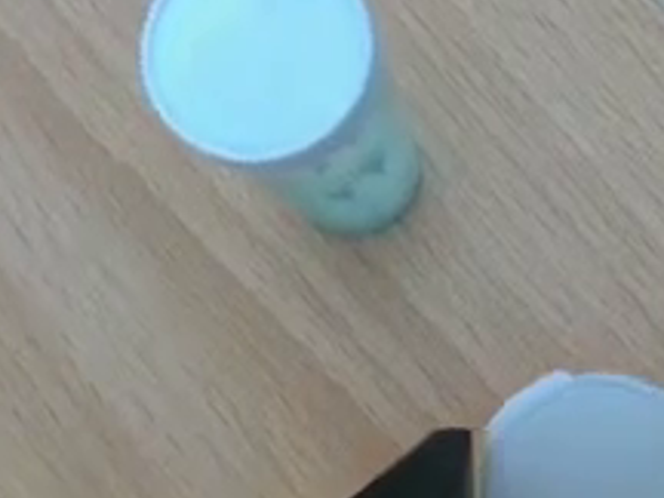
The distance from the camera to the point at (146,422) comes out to 0.176 m.
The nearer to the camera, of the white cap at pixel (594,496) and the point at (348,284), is the white cap at pixel (594,496).
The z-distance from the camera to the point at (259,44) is 0.116 m.
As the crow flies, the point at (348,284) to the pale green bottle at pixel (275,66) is 0.064 m.
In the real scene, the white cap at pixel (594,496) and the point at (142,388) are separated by 0.096 m, point to point.
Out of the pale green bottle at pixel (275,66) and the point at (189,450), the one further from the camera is the point at (189,450).
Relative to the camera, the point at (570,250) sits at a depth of 0.165 m.
